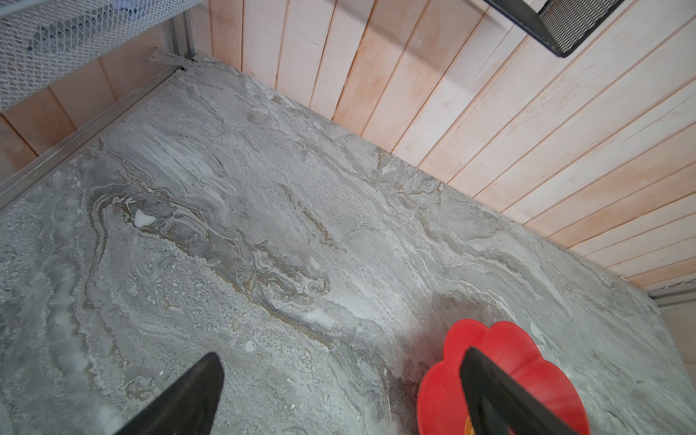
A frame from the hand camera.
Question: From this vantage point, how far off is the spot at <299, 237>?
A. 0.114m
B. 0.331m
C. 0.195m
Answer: B. 0.331m

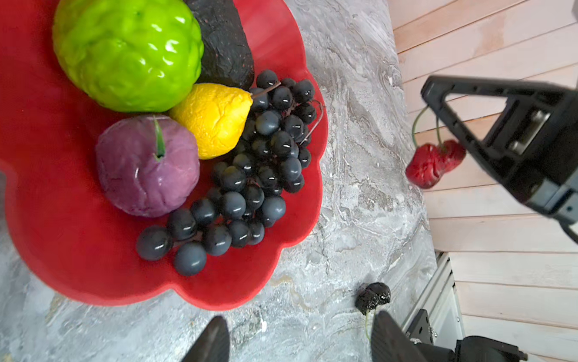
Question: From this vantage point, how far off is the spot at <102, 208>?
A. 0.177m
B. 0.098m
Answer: A. 0.177m

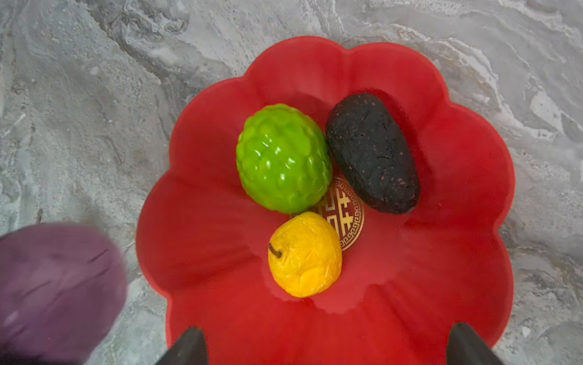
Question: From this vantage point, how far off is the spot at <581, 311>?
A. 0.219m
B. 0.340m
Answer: A. 0.219m

